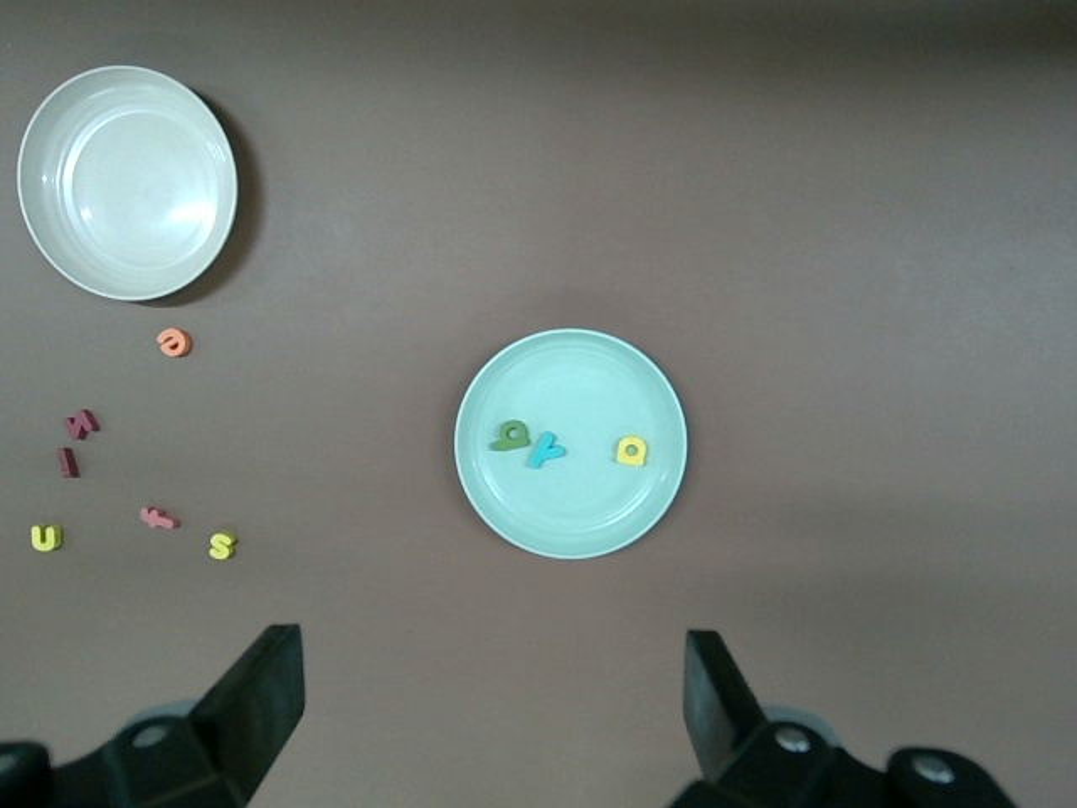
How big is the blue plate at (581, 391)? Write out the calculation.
Real size ≈ 19.7 cm
Edge pixels: (455, 444), (685, 444)
Size in pixels = 685 − 455 = 230 px
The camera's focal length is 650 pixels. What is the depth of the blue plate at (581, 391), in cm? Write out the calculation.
Distance from the camera = focal length × real size / size in pixels = 650 × 19.7 / 230 = 55.7 cm
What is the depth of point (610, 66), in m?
0.550
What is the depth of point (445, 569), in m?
0.603
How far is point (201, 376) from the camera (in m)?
0.601
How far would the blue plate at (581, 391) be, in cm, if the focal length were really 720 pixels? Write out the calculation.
Distance from the camera = focal length × real size / size in pixels = 720 × 19.7 / 230 = 61.7 cm
